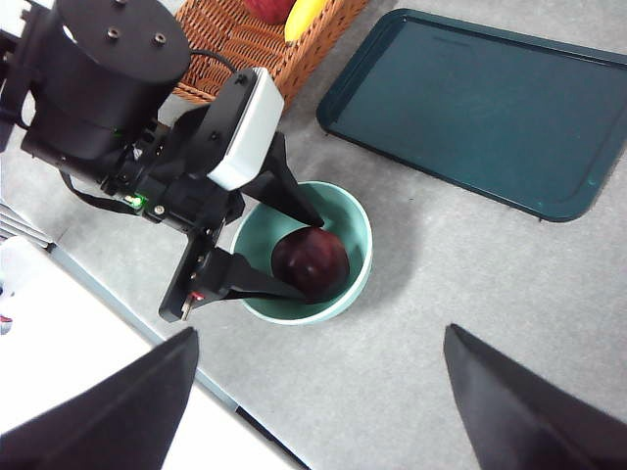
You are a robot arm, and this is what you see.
In the image seen by the wrist camera, must the arm shift upward or downward to aim at the tray located at x=480, y=108? -> up
Is the arm lined up on the bowl located at x=355, y=227, give or take 4.6 centimeters? (yes/no) -> no
How far from the tips of my gripper is the plum located at x=311, y=263? -> 20.9 centimeters
Quick one: lateral offset from the jaws to the tray located at x=480, y=108? -> right 14.3 centimeters
